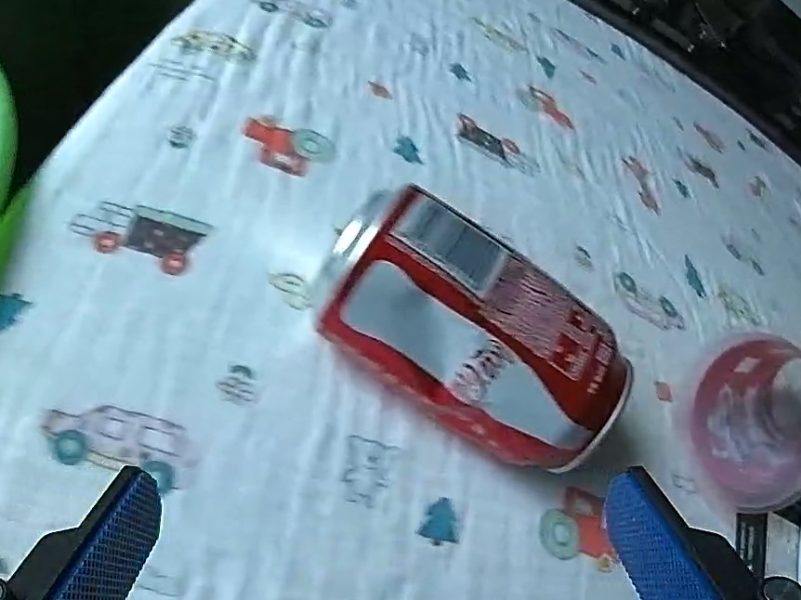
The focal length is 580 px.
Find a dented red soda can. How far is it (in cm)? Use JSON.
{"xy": [473, 332], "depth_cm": 18.2}
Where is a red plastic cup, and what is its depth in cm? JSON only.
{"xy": [766, 420], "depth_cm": 23.7}
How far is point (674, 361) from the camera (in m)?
0.297
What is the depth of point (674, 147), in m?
0.432
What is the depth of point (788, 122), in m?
0.744
